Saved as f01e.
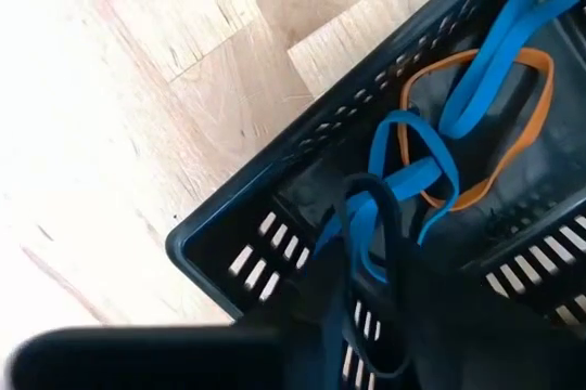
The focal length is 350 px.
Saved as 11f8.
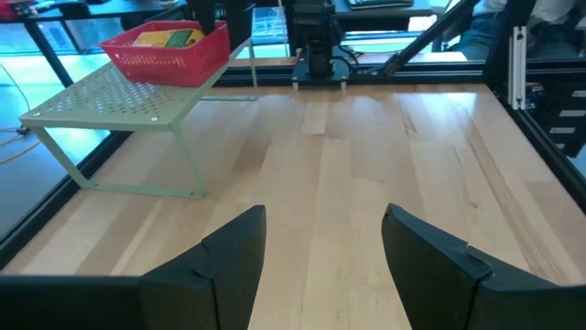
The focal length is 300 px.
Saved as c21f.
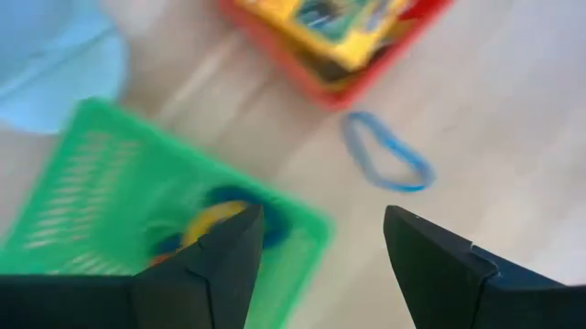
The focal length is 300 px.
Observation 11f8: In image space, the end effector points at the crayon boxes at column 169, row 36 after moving up.
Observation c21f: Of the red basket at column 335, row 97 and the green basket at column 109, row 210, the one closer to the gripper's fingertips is the red basket.
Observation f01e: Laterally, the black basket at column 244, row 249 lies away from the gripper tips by 4.4 centimetres left.
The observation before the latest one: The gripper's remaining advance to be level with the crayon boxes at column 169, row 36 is 34.1 centimetres.
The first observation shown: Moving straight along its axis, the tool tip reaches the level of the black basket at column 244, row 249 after 1.2 centimetres.
